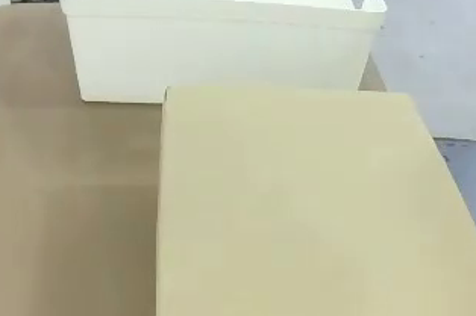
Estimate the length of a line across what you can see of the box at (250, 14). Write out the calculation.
Real span ≈ 33.3 cm
Edges: (65, 14), (384, 14)
Span in pixels = 384 − 65 = 319 px
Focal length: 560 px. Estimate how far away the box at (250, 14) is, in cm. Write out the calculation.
Depth = focal length × real span ÷ span in pixels = 560 × 33.3 ÷ 319 = 58.5 cm
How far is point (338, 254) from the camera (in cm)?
33.7
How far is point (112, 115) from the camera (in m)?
0.621
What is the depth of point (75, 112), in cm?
62.3
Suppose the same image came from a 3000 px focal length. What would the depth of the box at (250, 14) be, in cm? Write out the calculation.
Depth = focal length × real span ÷ span in pixels = 3000 × 33.3 ÷ 319 = 313.2 cm
